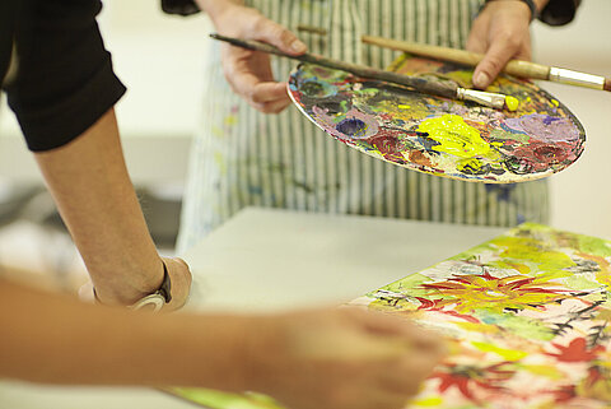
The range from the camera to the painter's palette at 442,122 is 95.7 cm.
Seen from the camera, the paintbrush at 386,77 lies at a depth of 101.9 cm.
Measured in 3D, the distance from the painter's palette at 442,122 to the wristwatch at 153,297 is 32.1 cm.
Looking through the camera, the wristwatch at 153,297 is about 90.4 cm away.
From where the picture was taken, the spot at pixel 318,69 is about 103.8 cm away.
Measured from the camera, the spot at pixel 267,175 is 127.1 cm away.
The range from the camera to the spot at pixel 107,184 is 85.1 cm.
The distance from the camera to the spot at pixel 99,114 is 83.6 cm.
